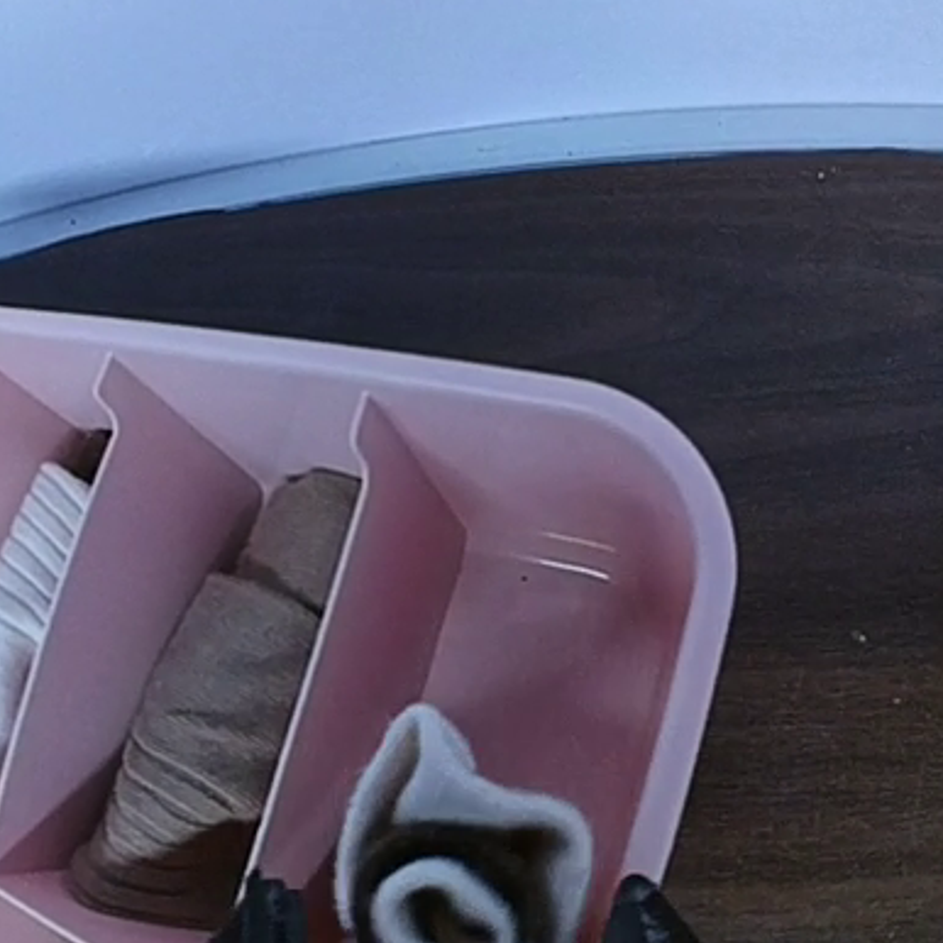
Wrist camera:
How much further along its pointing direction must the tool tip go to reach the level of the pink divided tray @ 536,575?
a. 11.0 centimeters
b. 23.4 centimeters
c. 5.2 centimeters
a
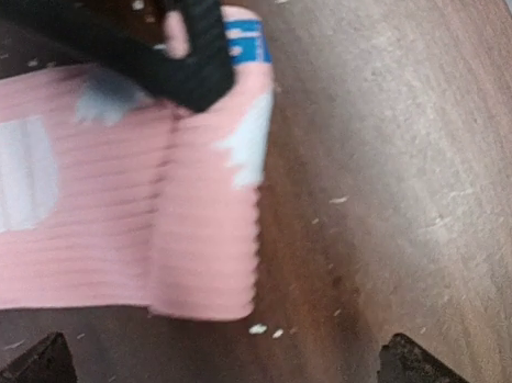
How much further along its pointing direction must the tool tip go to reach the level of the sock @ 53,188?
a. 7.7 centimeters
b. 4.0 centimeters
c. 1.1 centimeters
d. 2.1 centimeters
b
